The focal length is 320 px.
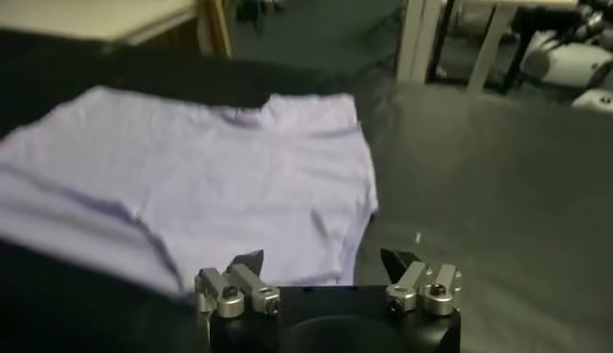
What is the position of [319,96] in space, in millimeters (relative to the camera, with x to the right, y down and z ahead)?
(21, -164, 606)

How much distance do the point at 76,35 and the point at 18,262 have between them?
860mm

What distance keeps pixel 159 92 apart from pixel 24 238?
1.188ft

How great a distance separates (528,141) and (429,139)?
0.153 m

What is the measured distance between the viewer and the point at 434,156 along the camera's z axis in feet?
1.535

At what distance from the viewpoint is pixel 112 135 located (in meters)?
0.514

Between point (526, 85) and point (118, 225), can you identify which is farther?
point (526, 85)

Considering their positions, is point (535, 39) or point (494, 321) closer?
point (494, 321)

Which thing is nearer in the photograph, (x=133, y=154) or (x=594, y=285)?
(x=594, y=285)

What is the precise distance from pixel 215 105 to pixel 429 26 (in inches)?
37.70

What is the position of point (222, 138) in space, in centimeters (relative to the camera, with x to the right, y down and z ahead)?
(-13.6, -6.9, 50.0)

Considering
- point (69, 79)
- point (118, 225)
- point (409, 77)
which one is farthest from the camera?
point (409, 77)

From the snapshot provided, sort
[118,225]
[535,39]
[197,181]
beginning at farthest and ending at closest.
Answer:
[535,39] > [197,181] > [118,225]

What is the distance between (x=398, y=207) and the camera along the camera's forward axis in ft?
1.298

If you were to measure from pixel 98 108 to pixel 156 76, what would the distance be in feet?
0.517

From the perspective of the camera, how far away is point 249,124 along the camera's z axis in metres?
0.523

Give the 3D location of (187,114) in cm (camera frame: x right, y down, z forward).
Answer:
(-21.3, -11.8, 55.3)

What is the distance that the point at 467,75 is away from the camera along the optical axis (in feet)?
8.277

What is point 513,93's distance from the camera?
7.408ft

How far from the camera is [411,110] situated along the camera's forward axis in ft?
1.850

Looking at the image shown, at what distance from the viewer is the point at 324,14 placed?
3.782 m

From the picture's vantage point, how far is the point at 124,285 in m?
0.326

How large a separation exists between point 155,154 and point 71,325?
0.823 ft
